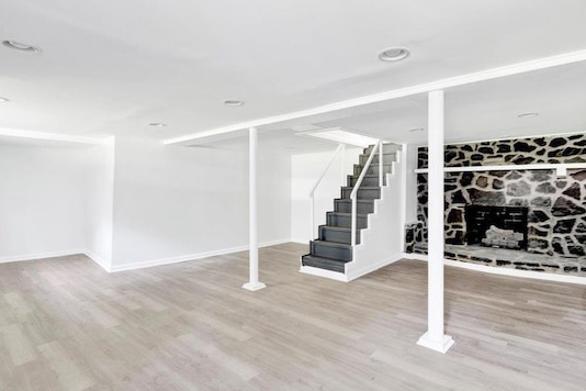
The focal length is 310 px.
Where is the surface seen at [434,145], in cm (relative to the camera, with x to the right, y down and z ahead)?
(130, -46, 279)

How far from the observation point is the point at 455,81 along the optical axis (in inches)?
101

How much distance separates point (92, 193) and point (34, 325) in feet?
12.3

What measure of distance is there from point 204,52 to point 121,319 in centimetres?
303

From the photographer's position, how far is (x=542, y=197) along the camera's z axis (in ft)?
17.2

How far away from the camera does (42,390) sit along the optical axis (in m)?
2.38

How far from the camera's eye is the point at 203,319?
11.6ft

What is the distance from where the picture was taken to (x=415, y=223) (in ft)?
20.9

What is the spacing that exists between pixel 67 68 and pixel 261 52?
1.59 meters

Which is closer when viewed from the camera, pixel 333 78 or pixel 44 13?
pixel 44 13

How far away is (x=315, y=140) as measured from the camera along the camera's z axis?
5880 millimetres

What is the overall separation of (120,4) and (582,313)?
5.01 m

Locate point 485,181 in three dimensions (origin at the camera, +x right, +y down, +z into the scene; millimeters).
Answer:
(3729, -266, 5796)

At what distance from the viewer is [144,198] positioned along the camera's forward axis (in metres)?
5.94

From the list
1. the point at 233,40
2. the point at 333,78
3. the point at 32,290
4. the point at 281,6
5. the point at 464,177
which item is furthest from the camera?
the point at 464,177

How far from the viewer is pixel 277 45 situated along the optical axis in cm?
208

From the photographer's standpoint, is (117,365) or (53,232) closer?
(117,365)

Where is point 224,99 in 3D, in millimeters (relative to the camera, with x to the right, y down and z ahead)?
(-714, -1018, 3361)

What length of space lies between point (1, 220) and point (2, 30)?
6064 millimetres

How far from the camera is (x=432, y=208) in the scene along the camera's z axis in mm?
2841

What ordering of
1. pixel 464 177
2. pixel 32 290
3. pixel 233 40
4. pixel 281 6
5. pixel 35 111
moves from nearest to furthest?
pixel 281 6
pixel 233 40
pixel 35 111
pixel 32 290
pixel 464 177

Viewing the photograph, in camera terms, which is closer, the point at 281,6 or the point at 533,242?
the point at 281,6

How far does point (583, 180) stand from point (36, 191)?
10.2m
